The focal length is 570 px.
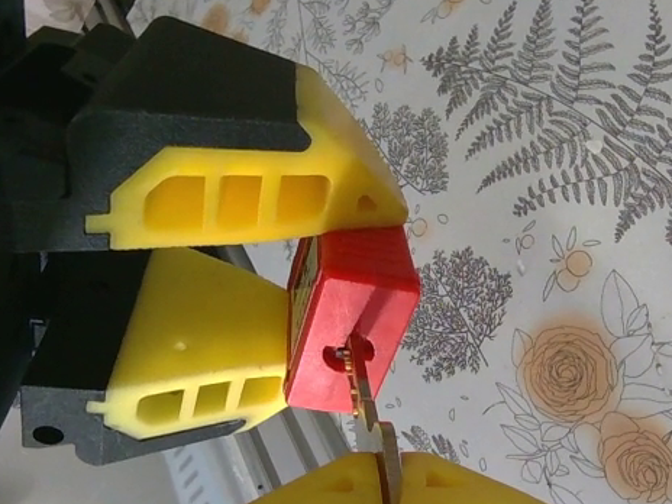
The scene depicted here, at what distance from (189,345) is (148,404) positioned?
0.015 metres

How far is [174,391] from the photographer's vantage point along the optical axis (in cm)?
13.1

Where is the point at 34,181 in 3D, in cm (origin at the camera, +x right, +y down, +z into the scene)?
(-4.6, -1.1, 8.9)

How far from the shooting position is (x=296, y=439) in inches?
12.21

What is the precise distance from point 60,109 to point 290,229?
5.2 centimetres

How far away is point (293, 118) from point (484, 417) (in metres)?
0.180

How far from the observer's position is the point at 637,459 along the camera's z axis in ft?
0.633

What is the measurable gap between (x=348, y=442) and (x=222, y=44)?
0.705 feet

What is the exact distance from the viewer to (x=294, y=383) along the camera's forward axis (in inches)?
4.77

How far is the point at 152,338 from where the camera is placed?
0.428ft

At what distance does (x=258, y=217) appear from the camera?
0.108 metres

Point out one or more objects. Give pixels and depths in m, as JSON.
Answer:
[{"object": "padlock", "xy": [352, 316], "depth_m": 0.111}, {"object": "key", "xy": [372, 414], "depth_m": 0.100}]

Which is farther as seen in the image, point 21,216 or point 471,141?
point 471,141

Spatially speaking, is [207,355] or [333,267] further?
[207,355]

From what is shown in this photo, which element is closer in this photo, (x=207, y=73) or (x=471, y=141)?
(x=207, y=73)

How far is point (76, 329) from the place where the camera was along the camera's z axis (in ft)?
0.417

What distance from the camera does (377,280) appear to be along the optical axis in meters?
0.108

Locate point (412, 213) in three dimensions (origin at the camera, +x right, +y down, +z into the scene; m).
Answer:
(0.038, -0.019, 0.281)
